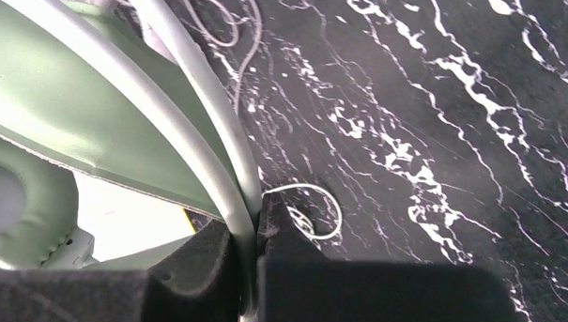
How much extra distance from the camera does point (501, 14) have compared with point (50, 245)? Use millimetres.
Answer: 102
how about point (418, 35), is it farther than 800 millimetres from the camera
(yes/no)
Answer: No
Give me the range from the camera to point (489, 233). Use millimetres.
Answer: 394
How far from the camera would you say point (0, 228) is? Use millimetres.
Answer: 181
